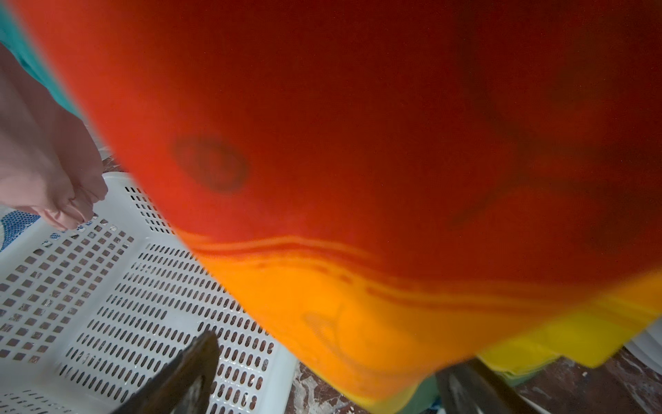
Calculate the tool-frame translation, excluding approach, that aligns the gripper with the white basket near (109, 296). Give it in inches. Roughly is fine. 12 in left, 6 in down
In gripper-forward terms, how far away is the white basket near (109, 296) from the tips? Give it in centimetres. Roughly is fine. 18 cm
